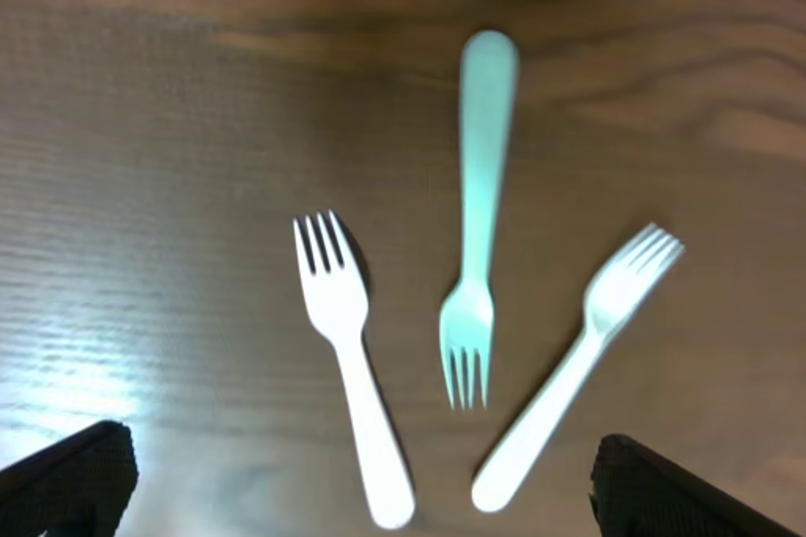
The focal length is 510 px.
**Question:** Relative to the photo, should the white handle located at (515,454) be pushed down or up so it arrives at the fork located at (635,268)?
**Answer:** Up.

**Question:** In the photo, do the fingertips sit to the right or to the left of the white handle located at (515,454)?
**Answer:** Left.

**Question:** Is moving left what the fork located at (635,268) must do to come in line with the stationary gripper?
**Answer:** Yep.

